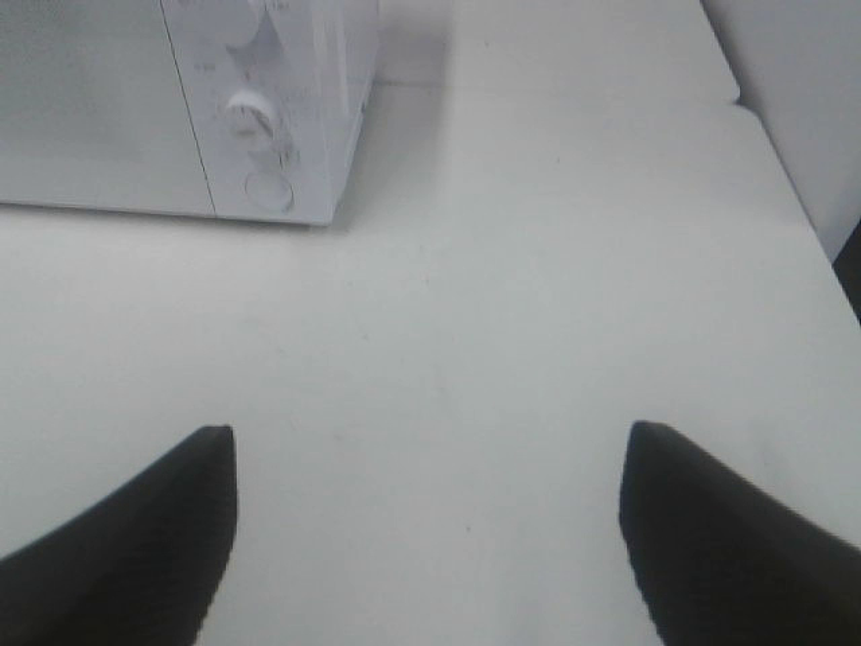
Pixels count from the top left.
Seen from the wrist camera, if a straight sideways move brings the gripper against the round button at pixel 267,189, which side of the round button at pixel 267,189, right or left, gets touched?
right

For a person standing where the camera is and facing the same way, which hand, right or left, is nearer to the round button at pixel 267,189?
left

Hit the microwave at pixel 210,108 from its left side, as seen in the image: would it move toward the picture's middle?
yes

